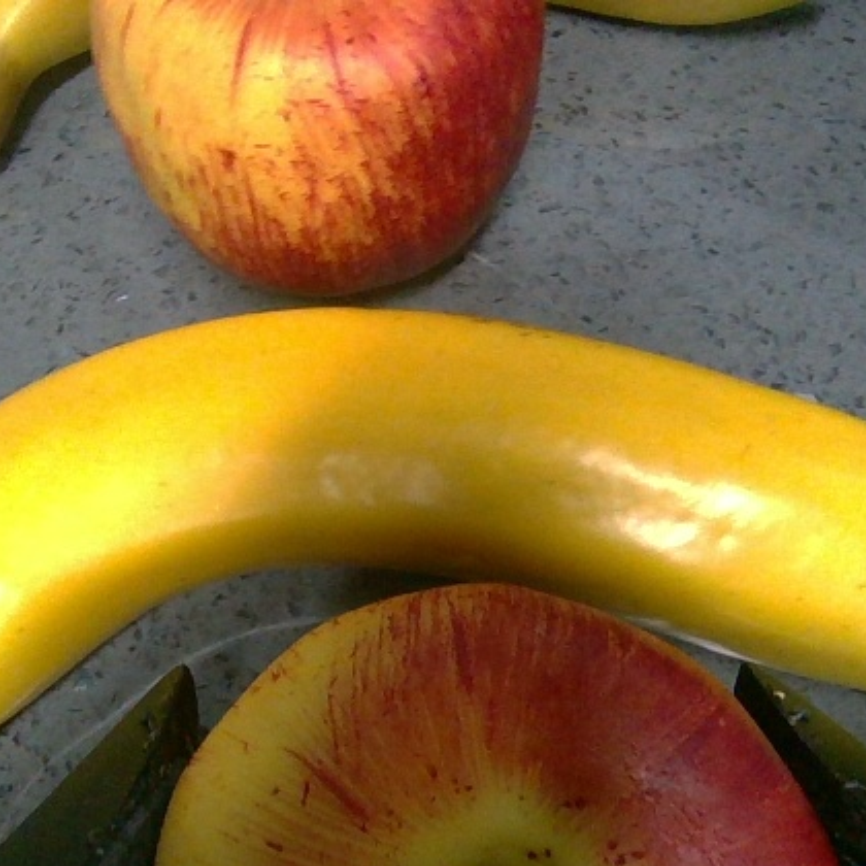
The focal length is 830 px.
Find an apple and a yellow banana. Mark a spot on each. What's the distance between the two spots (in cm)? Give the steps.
Apple: pixel (328, 145), depth ≈ 11.2 cm
Yellow banana: pixel (745, 516), depth ≈ 10.7 cm
Gap in the image plane ≈ 7.5 cm
Depth gap = 11.2 - 10.7 = 0.5 cm
Distance = √(gap in the image plane² + depth gap²) = √(7.5² + 0.5²) = 7.5 cm
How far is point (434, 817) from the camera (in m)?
0.068
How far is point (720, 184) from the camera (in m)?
0.167
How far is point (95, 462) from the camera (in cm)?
11.7
